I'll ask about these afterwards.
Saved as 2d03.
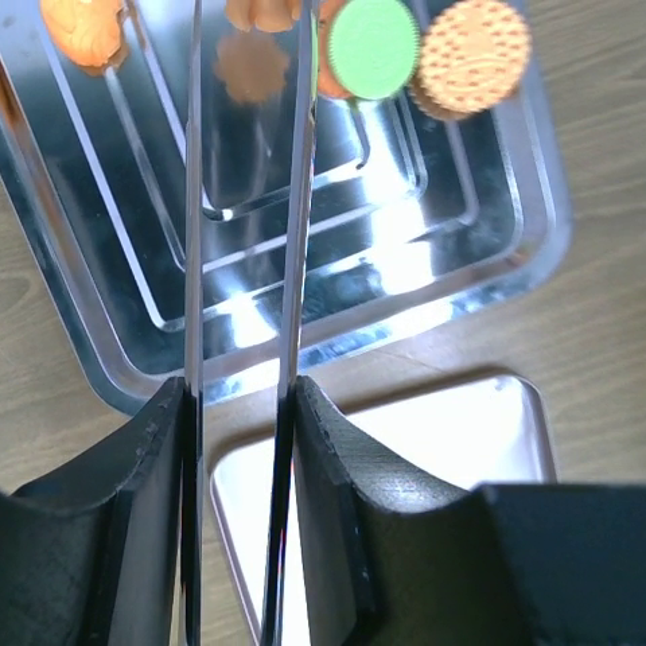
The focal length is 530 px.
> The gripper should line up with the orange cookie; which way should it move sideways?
right
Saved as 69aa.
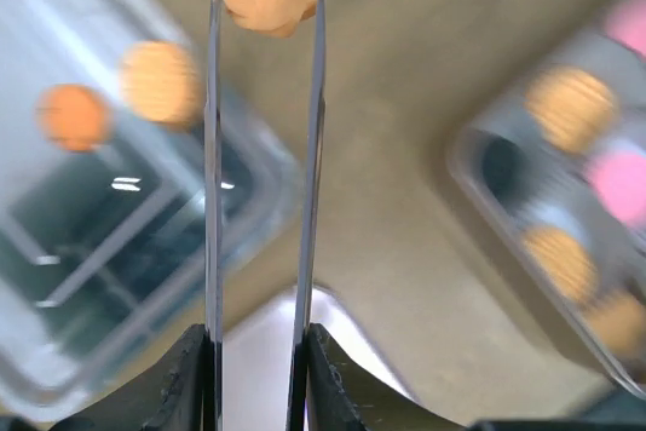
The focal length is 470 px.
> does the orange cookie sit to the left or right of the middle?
left
